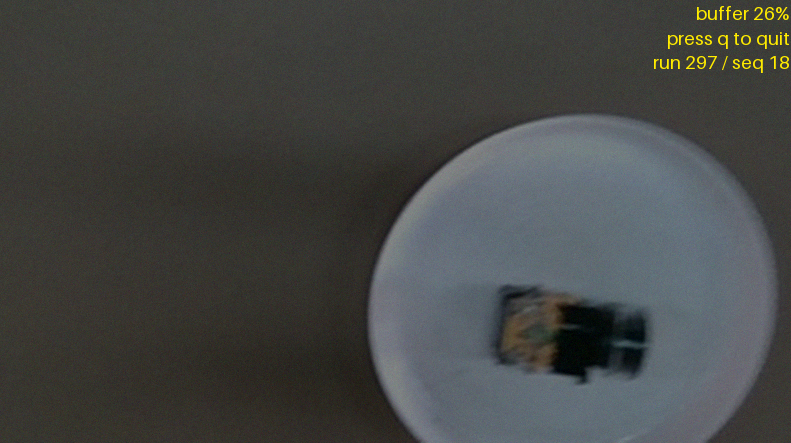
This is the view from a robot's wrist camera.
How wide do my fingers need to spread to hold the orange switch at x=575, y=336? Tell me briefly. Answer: I'd estimate 0.037 m.
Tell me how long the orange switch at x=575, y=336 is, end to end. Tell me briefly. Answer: It measures roughly 0.066 m.
